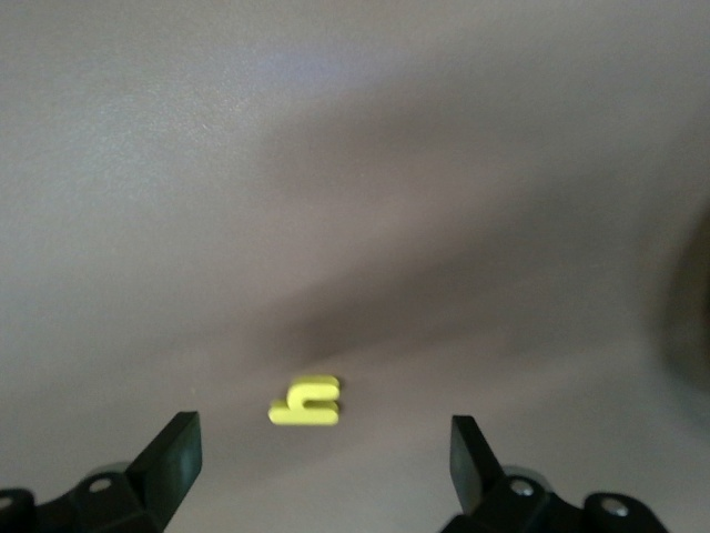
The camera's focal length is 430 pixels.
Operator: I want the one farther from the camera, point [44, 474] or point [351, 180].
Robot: point [44, 474]
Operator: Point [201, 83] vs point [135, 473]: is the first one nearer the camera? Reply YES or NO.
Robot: NO
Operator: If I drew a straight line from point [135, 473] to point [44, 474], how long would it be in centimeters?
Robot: approximately 16.5 centimeters
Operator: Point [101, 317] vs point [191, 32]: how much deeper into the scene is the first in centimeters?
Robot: approximately 3.6 centimeters
